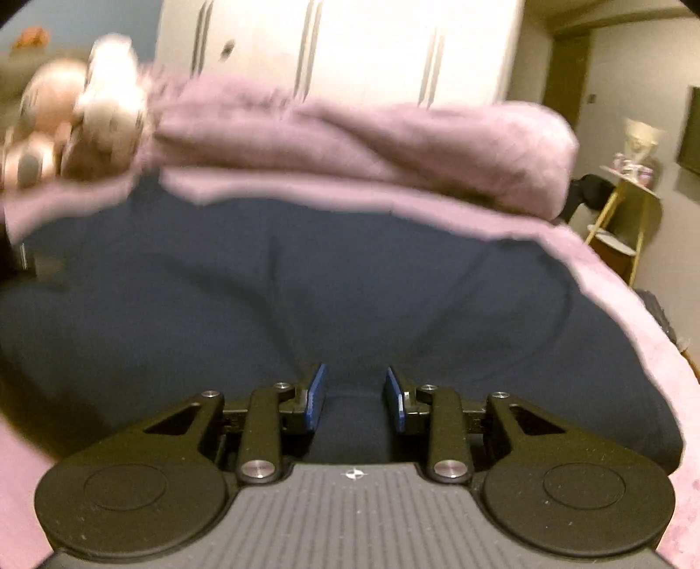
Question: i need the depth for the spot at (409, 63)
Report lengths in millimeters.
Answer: Around 1651 millimeters.

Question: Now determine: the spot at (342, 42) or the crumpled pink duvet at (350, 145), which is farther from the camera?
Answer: The spot at (342, 42).

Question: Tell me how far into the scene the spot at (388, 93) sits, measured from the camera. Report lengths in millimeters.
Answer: Around 1784 millimeters.

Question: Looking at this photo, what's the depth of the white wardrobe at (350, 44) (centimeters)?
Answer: Around 160.4 centimeters.

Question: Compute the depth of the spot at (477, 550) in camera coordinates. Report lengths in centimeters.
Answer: Around 3.6 centimeters.

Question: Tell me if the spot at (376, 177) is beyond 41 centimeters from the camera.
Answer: Yes.

